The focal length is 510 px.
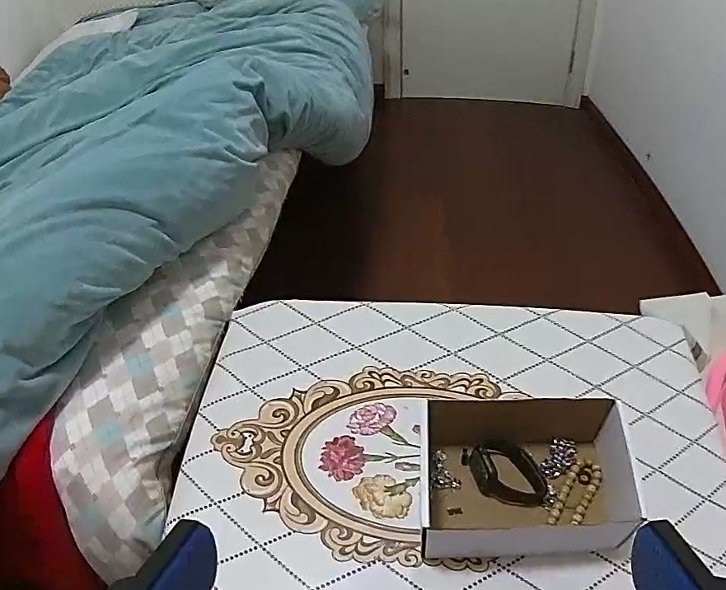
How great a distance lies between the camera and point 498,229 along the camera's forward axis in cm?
147.5

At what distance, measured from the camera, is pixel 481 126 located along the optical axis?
2043mm

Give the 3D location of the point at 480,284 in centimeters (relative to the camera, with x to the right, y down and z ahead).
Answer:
(30.6, -3.0, 129.7)

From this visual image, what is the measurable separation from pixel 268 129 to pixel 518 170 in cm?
117.8

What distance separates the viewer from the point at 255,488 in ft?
1.446

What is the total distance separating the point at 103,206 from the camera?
520mm

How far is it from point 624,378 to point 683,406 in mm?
77

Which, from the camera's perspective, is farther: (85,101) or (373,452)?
(85,101)

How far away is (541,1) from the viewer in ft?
6.136

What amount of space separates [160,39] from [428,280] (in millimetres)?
1252

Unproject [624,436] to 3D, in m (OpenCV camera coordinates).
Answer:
(0.221, 0.115, 0.374)

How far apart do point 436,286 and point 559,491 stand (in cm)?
91.6

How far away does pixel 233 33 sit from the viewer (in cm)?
119.4

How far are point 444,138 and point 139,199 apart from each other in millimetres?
1605

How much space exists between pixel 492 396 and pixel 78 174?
1.788 ft

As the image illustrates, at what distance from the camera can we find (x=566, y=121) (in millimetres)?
2099

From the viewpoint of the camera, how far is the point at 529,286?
1285 mm

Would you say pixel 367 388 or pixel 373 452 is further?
pixel 367 388

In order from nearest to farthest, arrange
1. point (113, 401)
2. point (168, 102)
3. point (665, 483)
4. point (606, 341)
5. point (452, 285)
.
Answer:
point (665, 483) < point (113, 401) < point (606, 341) < point (168, 102) < point (452, 285)

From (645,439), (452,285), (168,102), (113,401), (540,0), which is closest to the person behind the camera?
(645,439)

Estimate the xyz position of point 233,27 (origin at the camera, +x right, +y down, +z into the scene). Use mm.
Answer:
(-428, -865, 1426)

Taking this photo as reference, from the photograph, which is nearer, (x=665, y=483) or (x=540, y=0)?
(x=665, y=483)

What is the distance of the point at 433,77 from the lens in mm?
2218
